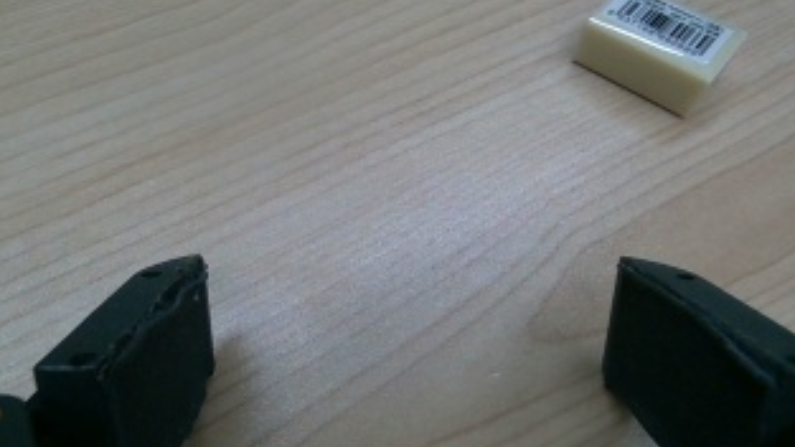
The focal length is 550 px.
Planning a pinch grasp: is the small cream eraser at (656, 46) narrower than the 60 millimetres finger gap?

Yep

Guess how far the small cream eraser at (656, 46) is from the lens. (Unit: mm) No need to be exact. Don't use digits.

One hundred twenty-nine millimetres

